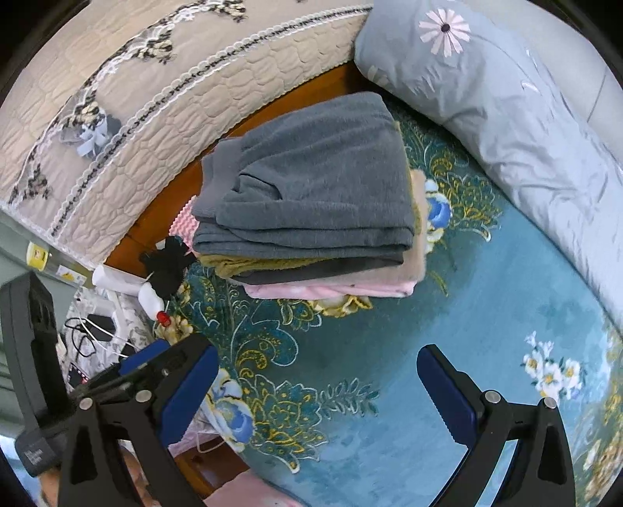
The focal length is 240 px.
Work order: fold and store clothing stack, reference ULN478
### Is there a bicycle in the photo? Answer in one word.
No

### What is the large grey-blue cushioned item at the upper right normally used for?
Resting the head on

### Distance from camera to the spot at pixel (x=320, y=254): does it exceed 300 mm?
No.

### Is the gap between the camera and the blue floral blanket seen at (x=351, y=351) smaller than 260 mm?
No.

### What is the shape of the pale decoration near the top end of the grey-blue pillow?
A flower with narrow petals

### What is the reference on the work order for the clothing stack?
ULN478

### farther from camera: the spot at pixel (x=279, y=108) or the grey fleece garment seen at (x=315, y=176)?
The spot at pixel (x=279, y=108).

